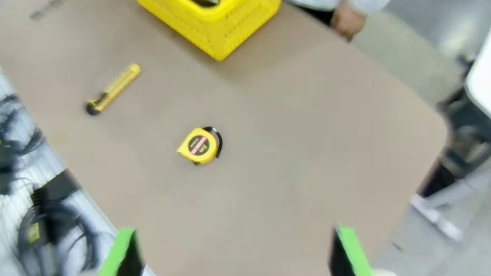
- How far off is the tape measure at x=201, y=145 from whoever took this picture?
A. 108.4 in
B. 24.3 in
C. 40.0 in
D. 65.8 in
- B.
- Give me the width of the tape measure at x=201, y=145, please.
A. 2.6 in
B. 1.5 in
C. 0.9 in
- A.
